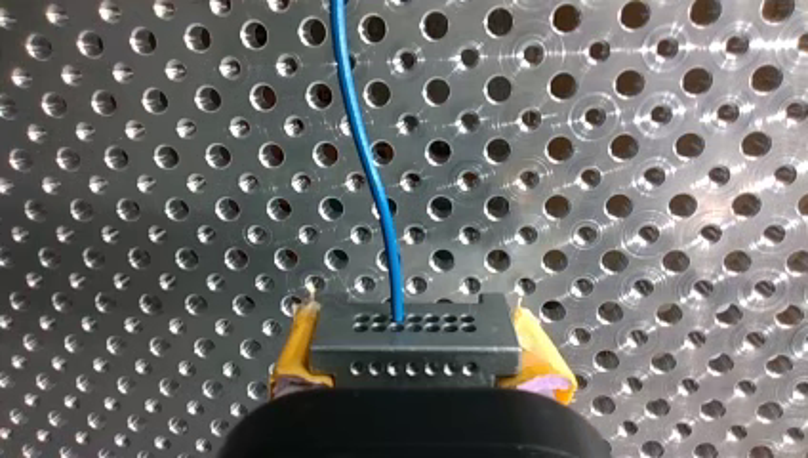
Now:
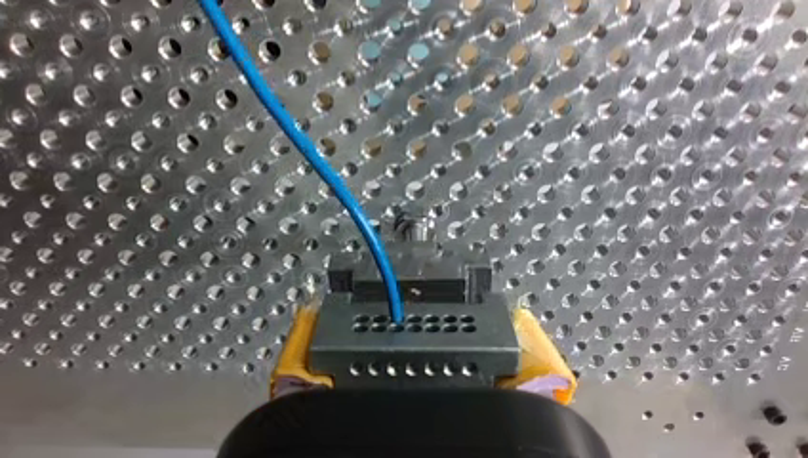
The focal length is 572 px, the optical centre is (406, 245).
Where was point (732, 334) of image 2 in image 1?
out of view
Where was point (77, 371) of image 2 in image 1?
out of view
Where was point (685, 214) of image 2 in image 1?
out of view
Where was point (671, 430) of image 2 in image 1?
out of view
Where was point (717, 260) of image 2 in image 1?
out of view
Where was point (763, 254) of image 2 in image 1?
out of view
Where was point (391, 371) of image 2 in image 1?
moved
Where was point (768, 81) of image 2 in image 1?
out of view
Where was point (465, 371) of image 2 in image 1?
moved
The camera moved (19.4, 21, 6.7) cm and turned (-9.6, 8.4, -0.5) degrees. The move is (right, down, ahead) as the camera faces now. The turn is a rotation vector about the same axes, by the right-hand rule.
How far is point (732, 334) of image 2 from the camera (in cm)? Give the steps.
In image 1: out of view, so can't triangulate
Depth: about 30.5 cm
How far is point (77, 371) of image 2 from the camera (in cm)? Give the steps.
In image 1: out of view, so can't triangulate
Depth: about 32.3 cm
